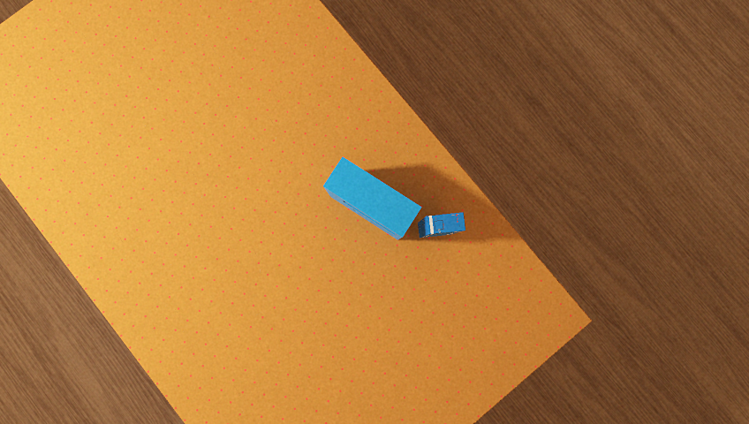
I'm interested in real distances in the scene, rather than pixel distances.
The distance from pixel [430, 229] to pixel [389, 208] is 71 mm.
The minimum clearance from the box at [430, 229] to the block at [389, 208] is 13 mm.
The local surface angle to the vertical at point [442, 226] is 90°.
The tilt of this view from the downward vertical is 6°.
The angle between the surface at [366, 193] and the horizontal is 0°.
